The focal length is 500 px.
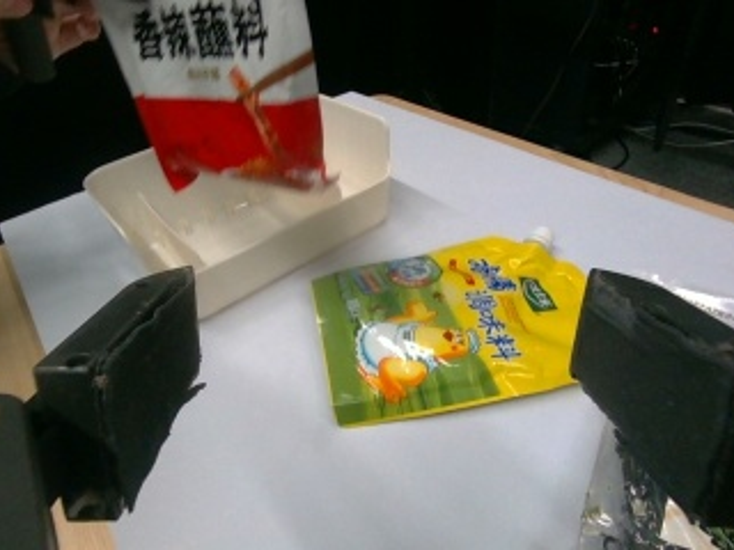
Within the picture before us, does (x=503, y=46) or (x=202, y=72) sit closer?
(x=202, y=72)

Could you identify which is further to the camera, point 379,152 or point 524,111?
point 524,111

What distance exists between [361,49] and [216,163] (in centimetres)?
139.0

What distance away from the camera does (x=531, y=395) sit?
12.16 inches

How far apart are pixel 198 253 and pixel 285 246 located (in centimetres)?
10.3

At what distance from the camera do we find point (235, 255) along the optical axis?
36.3 centimetres

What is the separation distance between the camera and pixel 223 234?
46.7cm

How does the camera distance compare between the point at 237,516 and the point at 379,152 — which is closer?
the point at 237,516

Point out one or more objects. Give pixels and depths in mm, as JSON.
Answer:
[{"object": "yellow pouch", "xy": [448, 326], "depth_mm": 331}]

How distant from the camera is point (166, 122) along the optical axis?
303mm

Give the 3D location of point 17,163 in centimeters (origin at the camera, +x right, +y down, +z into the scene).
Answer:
(-84.1, -26.8, 114.1)

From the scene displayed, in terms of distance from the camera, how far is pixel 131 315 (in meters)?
0.072

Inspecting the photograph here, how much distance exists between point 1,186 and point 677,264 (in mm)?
1369

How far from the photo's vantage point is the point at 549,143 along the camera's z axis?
5.415 ft

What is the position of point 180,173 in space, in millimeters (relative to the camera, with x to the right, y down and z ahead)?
(-127, -69, 330)

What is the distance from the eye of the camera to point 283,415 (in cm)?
31.0

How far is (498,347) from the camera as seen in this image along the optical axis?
1.048ft
